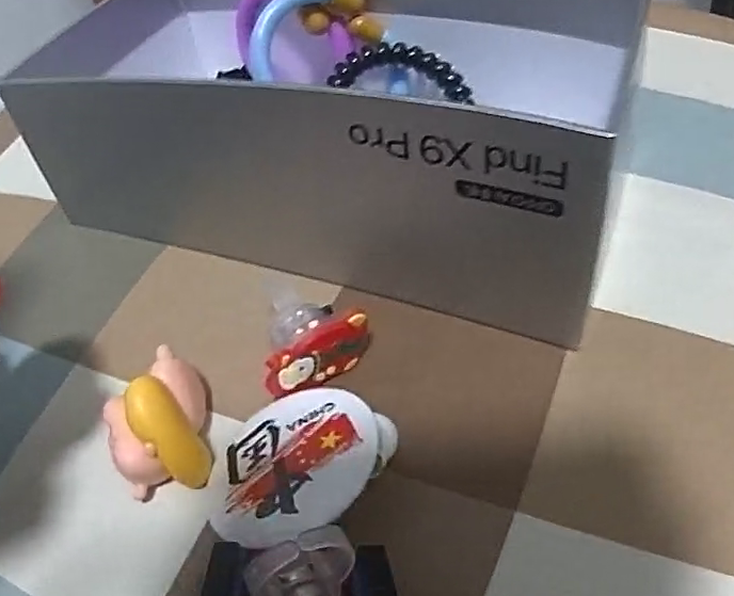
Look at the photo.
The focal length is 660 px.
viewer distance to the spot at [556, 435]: 0.145 metres
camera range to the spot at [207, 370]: 0.170 metres
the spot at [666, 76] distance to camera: 0.246 metres
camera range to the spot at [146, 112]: 0.163 metres
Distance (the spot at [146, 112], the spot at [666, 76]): 0.205 metres
